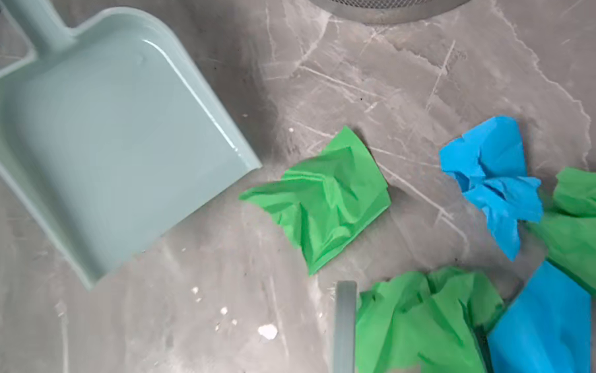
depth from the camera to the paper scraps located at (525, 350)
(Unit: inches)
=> 9.3 in.
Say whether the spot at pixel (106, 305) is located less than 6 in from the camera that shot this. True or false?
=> False.
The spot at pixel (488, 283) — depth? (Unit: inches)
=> 10.0 in.
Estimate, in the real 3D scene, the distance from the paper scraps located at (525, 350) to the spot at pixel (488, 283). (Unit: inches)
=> 1.6 in.
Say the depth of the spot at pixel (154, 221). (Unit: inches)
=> 11.2 in.
